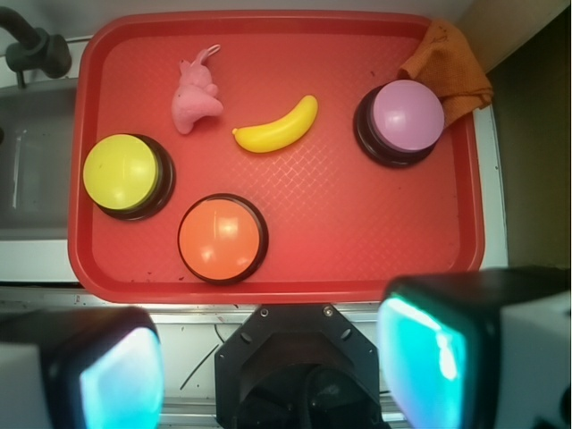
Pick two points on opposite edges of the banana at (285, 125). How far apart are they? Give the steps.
True size ≈ 8.4 cm
Opposite edges: (241, 146), (317, 111)
Size in the image = sqrt((317 - 241)^2 + (146 - 111)^2) = 84 px
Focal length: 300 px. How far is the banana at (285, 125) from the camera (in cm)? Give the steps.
Depth = focal length * true size / size in the image = 300 * 8.4 / 84 = 30.0 cm
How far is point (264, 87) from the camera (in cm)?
30.4
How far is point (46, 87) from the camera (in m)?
0.30
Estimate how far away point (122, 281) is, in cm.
28.6
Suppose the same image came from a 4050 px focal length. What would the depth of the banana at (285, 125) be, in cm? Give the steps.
Depth = focal length * true size / size in the image = 4050 * 8.4 / 84 = 405.0 cm
